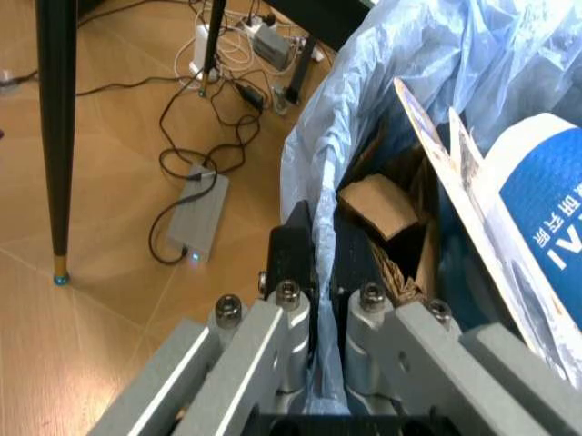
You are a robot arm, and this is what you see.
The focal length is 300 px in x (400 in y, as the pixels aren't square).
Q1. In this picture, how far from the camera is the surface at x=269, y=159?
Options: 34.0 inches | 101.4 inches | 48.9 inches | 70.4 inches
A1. 48.9 inches

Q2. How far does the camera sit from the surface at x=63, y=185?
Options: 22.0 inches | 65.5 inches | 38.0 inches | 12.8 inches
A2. 22.0 inches

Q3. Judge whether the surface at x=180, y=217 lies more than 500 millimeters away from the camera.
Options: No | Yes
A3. Yes

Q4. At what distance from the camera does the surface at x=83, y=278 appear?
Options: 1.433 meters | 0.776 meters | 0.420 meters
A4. 0.776 meters

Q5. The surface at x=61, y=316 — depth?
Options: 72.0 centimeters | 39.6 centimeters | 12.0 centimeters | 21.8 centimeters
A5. 72.0 centimeters

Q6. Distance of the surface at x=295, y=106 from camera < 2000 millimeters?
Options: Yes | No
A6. Yes

